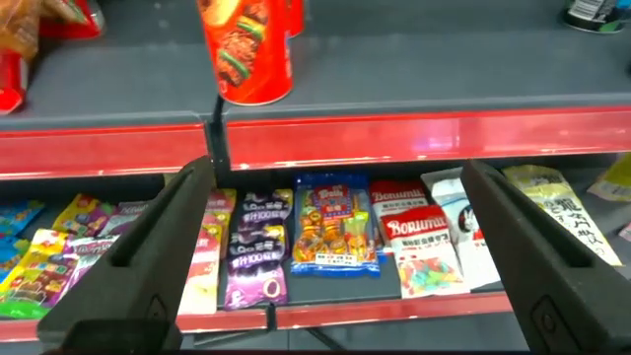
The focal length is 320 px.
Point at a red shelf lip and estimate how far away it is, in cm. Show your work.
Location: (498, 133)
Opposite edges: (428, 112), (430, 159)
Apparent span = sqrt((430 - 428)^2 + (159 - 112)^2) = 47 px
True span ≈ 3.7 cm
Depth = focal length * true span / apparent span = 320 * 3.7 / 47 = 25.2 cm
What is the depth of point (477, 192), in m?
0.12
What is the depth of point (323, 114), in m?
0.25
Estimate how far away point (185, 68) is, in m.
0.30
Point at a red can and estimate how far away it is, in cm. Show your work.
Location: (246, 31)
Opposite edges: (210, 53), (288, 47)
Apparent span = sqrt((288 - 210)^2 + (53 - 47)^2) = 78 px
True span ≈ 5.7 cm
Depth = focal length * true span / apparent span = 320 * 5.7 / 78 = 23.4 cm
